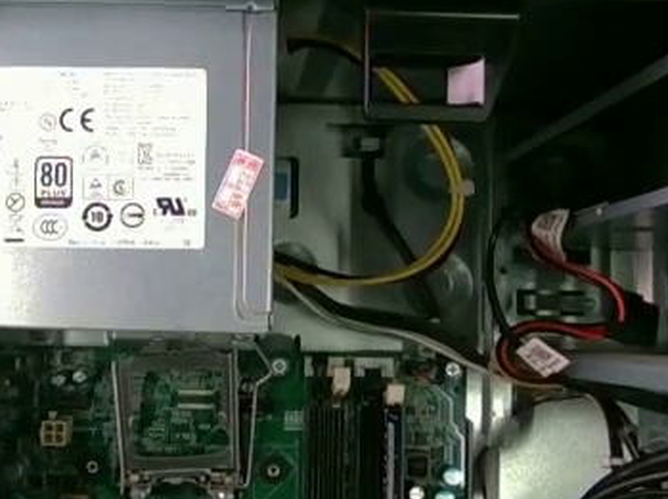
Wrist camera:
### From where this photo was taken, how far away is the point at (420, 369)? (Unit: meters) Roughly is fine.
I'd estimate 0.32 meters.

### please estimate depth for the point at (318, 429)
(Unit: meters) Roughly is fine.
It's 0.31 meters away.

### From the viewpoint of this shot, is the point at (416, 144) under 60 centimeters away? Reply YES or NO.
YES

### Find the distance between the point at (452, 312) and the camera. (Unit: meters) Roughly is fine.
About 0.34 meters.

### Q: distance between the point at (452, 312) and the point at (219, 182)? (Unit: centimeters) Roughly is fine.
I'd say 18 centimeters.

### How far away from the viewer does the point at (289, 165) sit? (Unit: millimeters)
The point at (289, 165) sits about 333 millimeters away.

